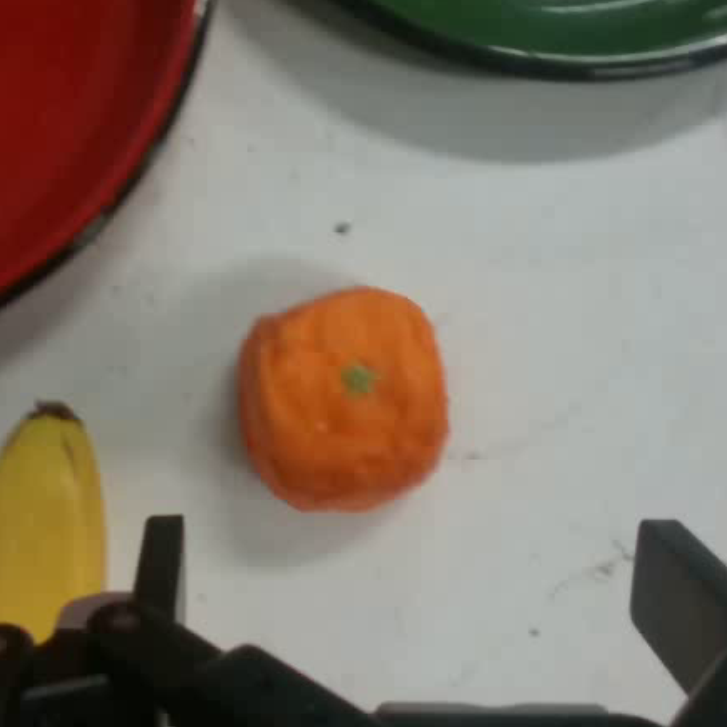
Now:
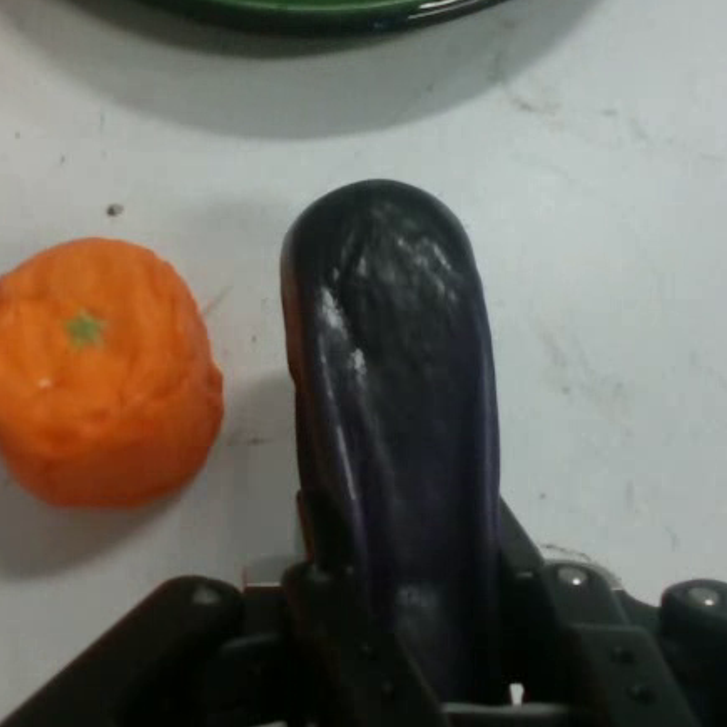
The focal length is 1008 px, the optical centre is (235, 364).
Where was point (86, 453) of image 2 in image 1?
[356, 489]
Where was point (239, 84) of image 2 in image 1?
[463, 106]
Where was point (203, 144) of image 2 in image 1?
[427, 167]
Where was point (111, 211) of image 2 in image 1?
[339, 229]
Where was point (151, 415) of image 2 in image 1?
[415, 459]
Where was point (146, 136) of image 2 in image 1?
[373, 156]
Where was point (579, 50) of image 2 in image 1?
out of view
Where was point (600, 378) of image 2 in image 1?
out of view
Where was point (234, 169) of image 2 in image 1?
[457, 193]
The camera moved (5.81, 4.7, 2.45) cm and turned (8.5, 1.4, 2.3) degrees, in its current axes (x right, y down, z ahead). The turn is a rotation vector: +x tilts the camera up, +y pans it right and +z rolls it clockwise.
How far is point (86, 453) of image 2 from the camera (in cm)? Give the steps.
Same point in image 1: (356, 489)
Lens distortion: small
Without the rotation = (356, 489) rotated by (-8.5, -1.4, -2.3) degrees = (342, 640)
Disparity in x = 342 - 86 = 256 px
Pixels from centre = 342 - 235 = 107 px
Depth = (focal length * move right - pixels from centre * move ahead) / disparity = (1008 * 5.81 - 107 * 2.45) / 256 = (5856.48 - 262.15) / 256 = 5594.33 / 256 = 21.9 cm
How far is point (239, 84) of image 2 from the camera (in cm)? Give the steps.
Same point in image 1: (463, 106)
Lens distortion: small
Without the rotation = (463, 106) rotated by (-8.5, -1.4, -2.3) degrees = (424, 253)
Disparity in x = 424 - 239 = 185 px
Pixels from centre = 424 - 235 = 189 px
Depth = (focal length * move right - pixels from centre * move ahead) / disparity = (1008 * 5.81 - 189 * 2.45) / 185 = (5856.48 - 463.05) / 185 = 5393.43 / 185 = 29.2 cm
